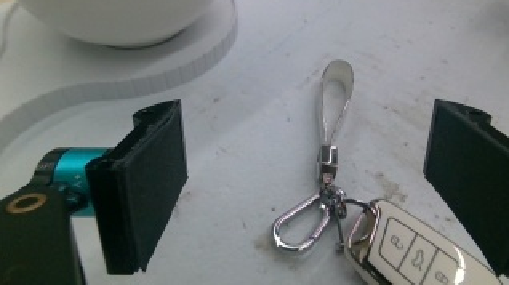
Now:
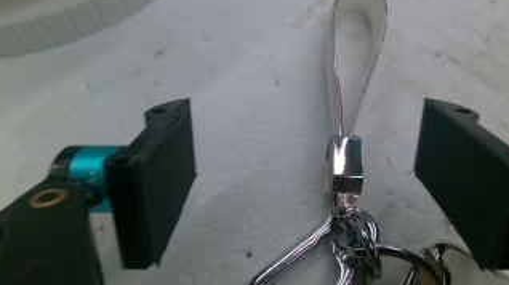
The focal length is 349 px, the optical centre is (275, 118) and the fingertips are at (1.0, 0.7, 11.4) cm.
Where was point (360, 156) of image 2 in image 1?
[336, 157]
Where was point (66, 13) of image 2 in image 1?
[163, 74]
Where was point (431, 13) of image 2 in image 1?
[383, 83]
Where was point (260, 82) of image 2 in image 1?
[278, 119]
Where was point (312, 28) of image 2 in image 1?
[309, 89]
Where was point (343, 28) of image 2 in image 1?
[328, 89]
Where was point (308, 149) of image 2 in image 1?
[307, 157]
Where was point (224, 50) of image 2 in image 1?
[256, 100]
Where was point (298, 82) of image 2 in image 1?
[301, 120]
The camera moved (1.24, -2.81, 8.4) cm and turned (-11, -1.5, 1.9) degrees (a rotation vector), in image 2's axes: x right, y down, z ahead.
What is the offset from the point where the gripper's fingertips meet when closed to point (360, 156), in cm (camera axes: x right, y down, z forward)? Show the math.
Match in image 1: (336, 157)
Lens distortion: small
Corrected for the turn = (336, 157) rotated by (11, 1.5, -1.9) degrees = (345, 88)
Shift in y = 88 - 156 = -68 px
Pixels from centre = 88 - 118 = -30 px
Depth = (focal length * move down - pixels from centre * move ahead) / shift = (349 * (-2.81) - (-30) * 8.4) / (-68) = (-980.69 - (-252)) / (-68) = -728.69 / (-68) = 10.7 cm
Right of the camera = (x - centre x) * depth / focal length = (360 - 275) * 10.7 / 349 = 2.6 cm
Down from the camera = (y - centre y) * depth / focal length = (156 - 118) * 10.7 / 349 = 1.2 cm
Offset = (right, down, depth) - fingertips = (2.6, 1.2, 10.7) - (1.0, 0.7, 11.4) = (1.6, 0.5, -0.7) cm
Is that point where the fingertips would close? yes
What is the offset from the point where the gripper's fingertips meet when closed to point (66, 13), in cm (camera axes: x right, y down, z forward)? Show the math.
Match in image 1: (163, 74)
Lens distortion: small
Corrected for the turn = (163, 74) rotated by (11, 1.5, -1.9) degrees = (166, 8)
Shift in x = 166 - 66 = 100 px
Pixels from centre = 166 - 275 = -109 px
Depth = (focal length * move right - pixels from centre * move ahead) / shift = (349 * 1.24 - (-109) * 8.4) / 100 = (432.76 - (-915.6)) / 100 = 1348.36 / 100 = 13.5 cm
Right of the camera = (x - centre x) * depth / focal length = (66 - 275) * 13.5 / 349 = -8.1 cm
Down from the camera = (y - centre y) * depth / focal length = (13 - 118) * 13.5 / 349 = -4.1 cm
Offset = (right, down, depth) - fingertips = (-8.1, -4.1, 13.5) - (1.0, 0.7, 11.4) = (-9.1, -4.8, 2.1) cm
Is that point where the fingertips would close? no
